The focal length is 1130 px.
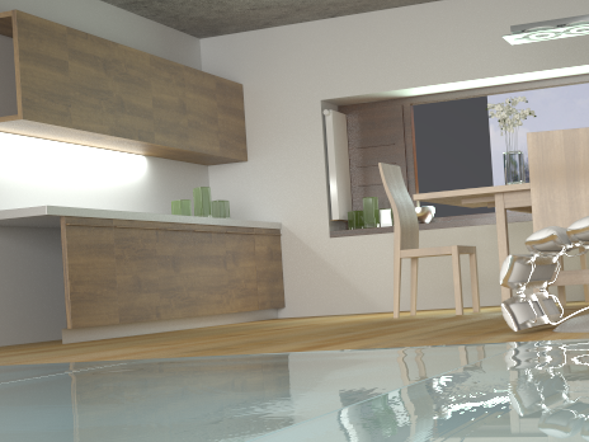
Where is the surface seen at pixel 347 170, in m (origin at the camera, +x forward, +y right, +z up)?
(9.59, 0.45, 0.42)

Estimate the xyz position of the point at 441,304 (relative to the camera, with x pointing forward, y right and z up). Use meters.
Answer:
(8.92, 1.17, -0.66)

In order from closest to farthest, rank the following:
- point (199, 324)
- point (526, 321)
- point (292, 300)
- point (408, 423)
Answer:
point (408, 423), point (526, 321), point (199, 324), point (292, 300)

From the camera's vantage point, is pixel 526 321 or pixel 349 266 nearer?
pixel 526 321

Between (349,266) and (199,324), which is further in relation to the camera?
(349,266)

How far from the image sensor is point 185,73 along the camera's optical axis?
8747mm

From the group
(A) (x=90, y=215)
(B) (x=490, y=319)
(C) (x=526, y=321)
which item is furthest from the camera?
(A) (x=90, y=215)

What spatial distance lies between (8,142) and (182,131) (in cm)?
166

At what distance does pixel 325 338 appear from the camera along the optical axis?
16.3 feet

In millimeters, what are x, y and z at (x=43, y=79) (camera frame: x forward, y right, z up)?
(7032, -1538, 867)

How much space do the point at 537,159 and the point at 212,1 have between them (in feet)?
11.0

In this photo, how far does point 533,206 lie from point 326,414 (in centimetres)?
459

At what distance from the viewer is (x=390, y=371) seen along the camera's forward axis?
2806 mm

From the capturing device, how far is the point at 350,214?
937 centimetres

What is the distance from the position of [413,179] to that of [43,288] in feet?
11.2

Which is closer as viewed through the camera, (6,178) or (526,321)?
(526,321)

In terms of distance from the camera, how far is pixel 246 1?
870cm

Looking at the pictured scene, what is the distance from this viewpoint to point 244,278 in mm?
8785

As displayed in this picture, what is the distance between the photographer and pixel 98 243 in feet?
22.8

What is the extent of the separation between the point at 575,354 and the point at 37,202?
204 inches

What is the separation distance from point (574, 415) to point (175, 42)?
8.08 meters

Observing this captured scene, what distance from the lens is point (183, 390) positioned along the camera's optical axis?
267 cm

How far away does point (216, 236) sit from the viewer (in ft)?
27.6
